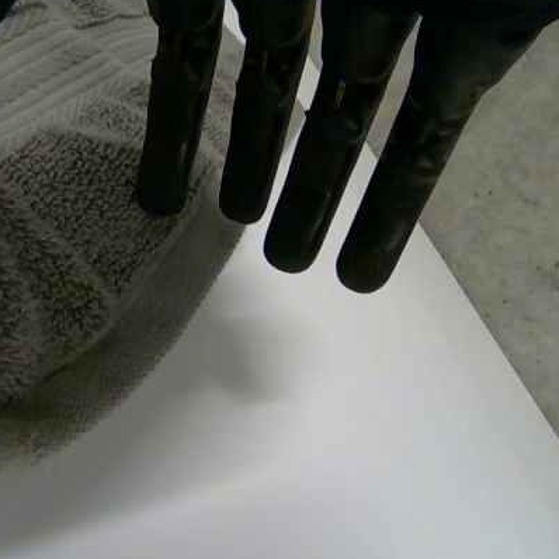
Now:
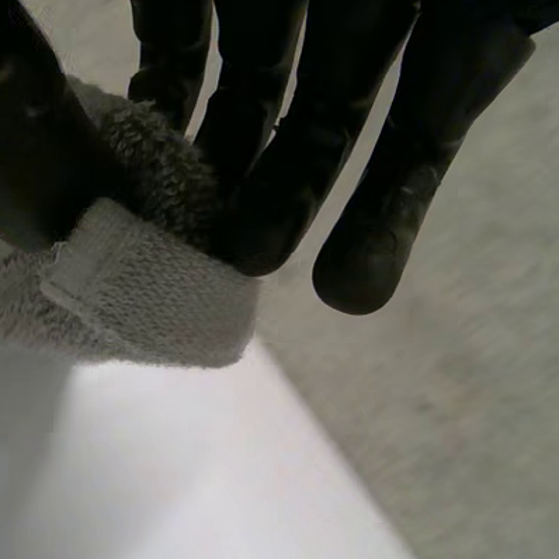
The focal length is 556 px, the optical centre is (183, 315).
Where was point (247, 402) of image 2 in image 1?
[516, 431]
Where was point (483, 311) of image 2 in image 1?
out of view
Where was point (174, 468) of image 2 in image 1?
[473, 499]
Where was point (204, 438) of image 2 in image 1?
[491, 466]
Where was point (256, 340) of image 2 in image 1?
[502, 358]
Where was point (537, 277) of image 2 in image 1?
out of view
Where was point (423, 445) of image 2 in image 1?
out of view
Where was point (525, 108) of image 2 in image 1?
out of view
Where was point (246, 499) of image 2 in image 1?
out of view
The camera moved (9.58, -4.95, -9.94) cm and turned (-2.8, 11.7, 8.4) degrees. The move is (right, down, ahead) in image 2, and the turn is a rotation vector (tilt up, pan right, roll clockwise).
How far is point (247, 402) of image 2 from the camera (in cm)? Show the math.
Same point in image 1: (516, 431)
Lens distortion: small
With the camera's turn undone = (516, 431) rotated by (2.8, -11.7, -8.4) degrees = (385, 357)
Parallax in x = 385 - 247 = 138 px
Pixels from centre = 385 - 183 = 202 px
Depth = (focal length · move right - pixels from centre · move ahead) / parallax = (556 · 9.58 - 202 · (-9.94)) / 138 = (5326.48 - (-2007.88)) / 138 = 7334.36 / 138 = 53.1 cm
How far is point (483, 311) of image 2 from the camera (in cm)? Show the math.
Same point in image 1: out of view, so can't triangulate
Depth ≈ 52.7 cm
